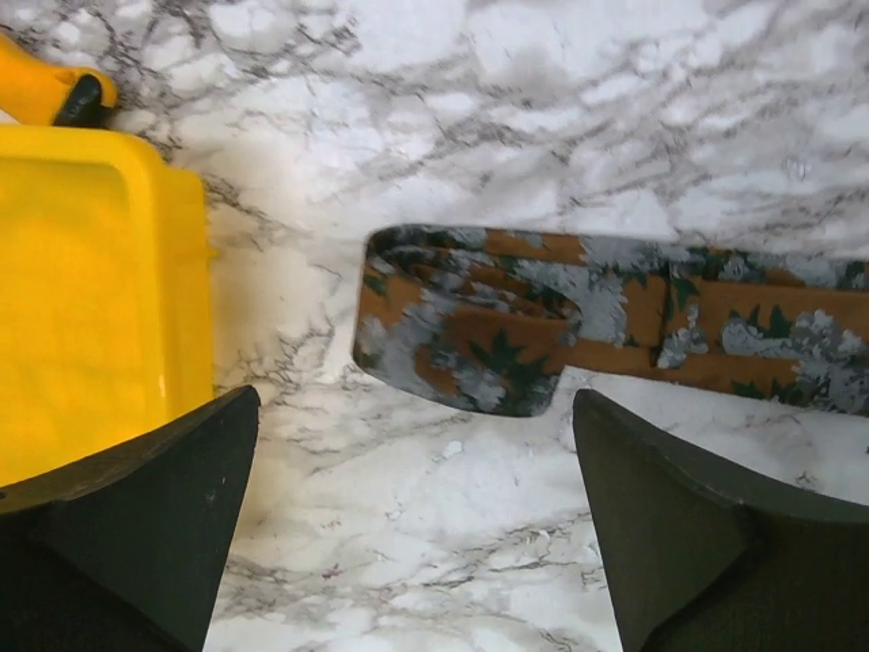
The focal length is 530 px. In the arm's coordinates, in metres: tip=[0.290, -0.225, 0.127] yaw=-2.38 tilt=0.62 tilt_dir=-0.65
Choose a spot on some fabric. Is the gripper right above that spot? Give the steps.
Fabric: at (475, 315)
Spot straight below the gripper: (438, 343)
Error right in the picture ≈ 0.014 m
Error up in the picture ≈ 0.013 m
Picture right, in the arm's axes = (cos(yaw), sin(yaw)) = (cos(-2.38), sin(-2.38)) = (-0.724, -0.690)
Picture up, in the arm's axes = (-sin(yaw), cos(yaw)) = (0.690, -0.724)
Move = error right · picture right + error up · picture up = 0.014 · (-0.724, -0.690) + 0.013 · (0.690, -0.724) = (-0.001, -0.019) m
New position = tip + move = (0.290, -0.225) + (-0.001, -0.019) = (0.289, -0.244) m
Distance to move = √((-0.001)² + (-0.019)²) = 0.019 m
Lined up (within 0.02 m)? 0.019 < 0.02, so yes
